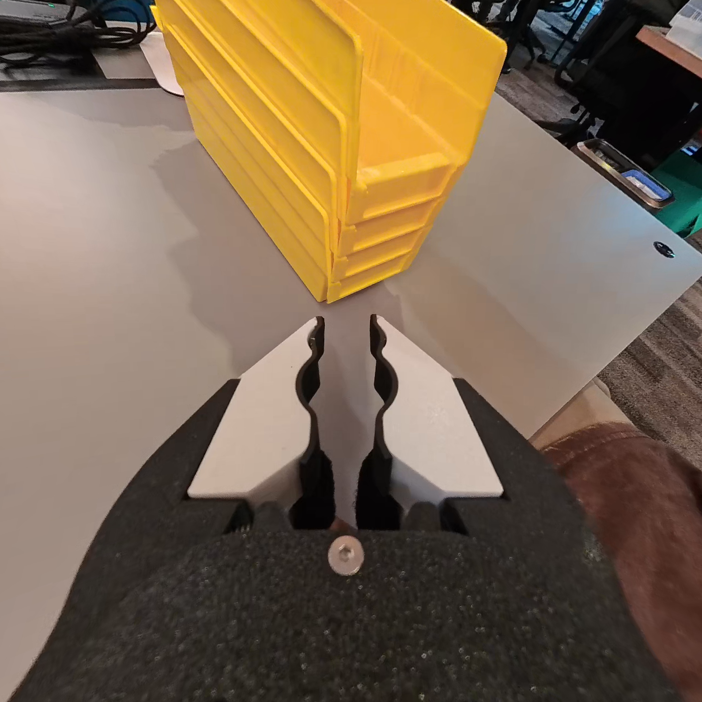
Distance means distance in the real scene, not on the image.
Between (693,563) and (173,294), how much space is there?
18.80 inches

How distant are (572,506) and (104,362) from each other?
0.876ft

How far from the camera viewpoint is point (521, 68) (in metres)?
2.75

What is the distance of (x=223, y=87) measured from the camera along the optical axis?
22.0cm

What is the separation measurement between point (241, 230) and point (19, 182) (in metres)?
0.19

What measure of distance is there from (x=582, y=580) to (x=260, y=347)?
0.738ft

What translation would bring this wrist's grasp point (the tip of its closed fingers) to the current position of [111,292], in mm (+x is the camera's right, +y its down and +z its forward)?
(-190, -32, 82)

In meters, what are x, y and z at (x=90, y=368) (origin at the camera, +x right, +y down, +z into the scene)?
(-0.182, 0.012, 0.205)

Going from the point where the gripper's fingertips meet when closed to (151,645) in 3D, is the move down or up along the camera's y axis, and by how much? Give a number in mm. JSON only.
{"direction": "down", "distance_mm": 55}

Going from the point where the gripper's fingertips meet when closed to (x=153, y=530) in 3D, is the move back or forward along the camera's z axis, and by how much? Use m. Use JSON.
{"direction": "back", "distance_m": 0.096}

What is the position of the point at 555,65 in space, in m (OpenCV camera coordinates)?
(2.092, -2.914, 3.012)

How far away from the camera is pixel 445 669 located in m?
0.04

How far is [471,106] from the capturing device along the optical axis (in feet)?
0.59

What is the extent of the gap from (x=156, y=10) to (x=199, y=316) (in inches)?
10.18

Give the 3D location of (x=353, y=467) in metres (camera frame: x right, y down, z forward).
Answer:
(0.001, 0.084, 0.212)

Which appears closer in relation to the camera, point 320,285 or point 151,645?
point 151,645

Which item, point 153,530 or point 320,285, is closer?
point 153,530

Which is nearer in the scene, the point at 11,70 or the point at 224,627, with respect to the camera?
the point at 224,627

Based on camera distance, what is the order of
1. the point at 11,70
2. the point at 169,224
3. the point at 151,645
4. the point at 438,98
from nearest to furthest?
1. the point at 151,645
2. the point at 438,98
3. the point at 169,224
4. the point at 11,70

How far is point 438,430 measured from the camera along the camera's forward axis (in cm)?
7.8

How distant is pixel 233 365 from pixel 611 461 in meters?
0.36

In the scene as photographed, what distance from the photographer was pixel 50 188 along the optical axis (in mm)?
268

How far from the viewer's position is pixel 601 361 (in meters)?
0.32

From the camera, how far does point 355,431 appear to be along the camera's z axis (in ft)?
0.74

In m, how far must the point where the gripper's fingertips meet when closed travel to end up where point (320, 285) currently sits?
0.10

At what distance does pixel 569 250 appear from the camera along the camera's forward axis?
1.324 feet

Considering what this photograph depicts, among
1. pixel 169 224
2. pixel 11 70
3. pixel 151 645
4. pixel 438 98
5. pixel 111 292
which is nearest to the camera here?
pixel 151 645
